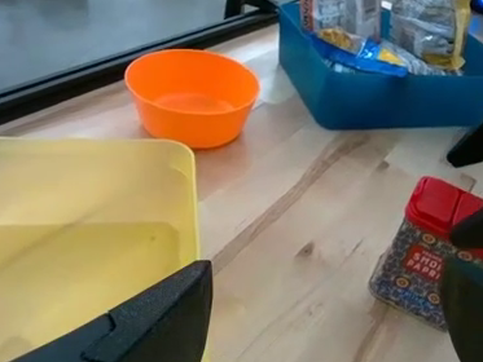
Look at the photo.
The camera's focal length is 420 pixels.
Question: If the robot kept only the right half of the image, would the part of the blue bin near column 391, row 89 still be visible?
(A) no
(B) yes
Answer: (B) yes

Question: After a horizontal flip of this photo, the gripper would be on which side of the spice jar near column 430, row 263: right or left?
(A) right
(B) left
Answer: (A) right

